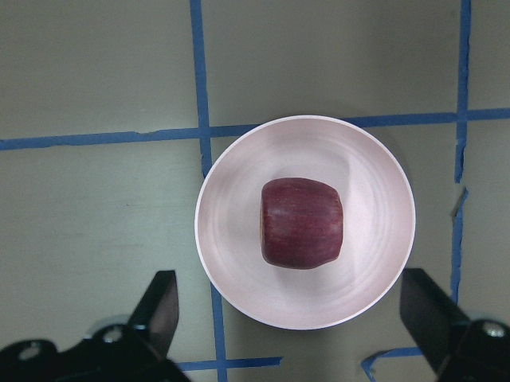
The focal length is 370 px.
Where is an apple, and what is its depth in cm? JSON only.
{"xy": [301, 211], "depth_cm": 28.1}
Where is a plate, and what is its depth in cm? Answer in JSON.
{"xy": [327, 150], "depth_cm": 34.3}
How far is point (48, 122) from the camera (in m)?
0.343
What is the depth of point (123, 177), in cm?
35.3
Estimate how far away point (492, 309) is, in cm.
38.0
